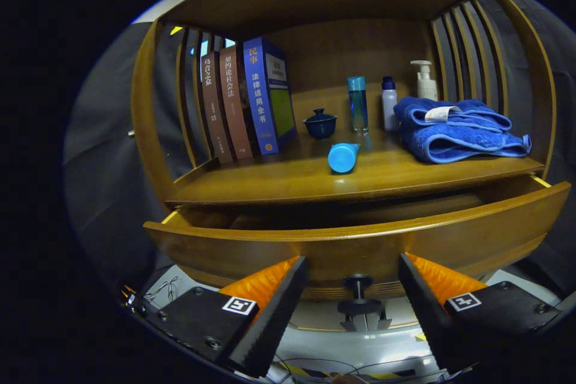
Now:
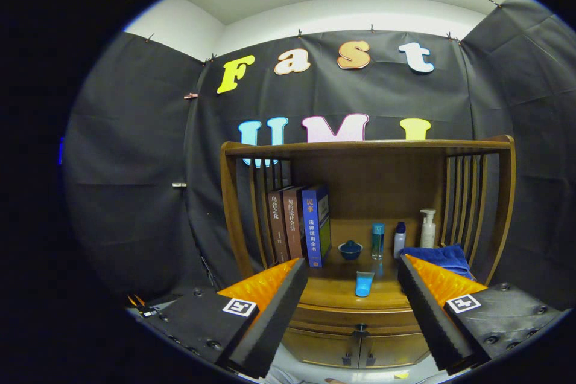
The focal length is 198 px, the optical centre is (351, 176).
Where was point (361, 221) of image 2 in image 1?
[332, 89]
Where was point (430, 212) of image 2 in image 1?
[424, 63]
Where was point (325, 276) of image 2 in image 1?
[284, 160]
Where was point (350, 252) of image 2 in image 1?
[318, 123]
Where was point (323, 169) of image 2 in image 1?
[277, 40]
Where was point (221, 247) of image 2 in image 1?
hidden
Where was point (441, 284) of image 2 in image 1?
on the gripper
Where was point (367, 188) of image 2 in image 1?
[335, 50]
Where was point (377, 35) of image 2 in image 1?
out of view
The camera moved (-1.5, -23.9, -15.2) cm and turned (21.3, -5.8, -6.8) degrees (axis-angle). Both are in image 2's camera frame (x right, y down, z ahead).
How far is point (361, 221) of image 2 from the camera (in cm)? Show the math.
In image 1: (332, 89)
Lens distortion: too large to triangulate
Depth by eye ≈ 66.2 cm
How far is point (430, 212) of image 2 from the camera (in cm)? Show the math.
In image 1: (424, 63)
Lens distortion: too large to triangulate
Depth by eye ≈ 54.2 cm
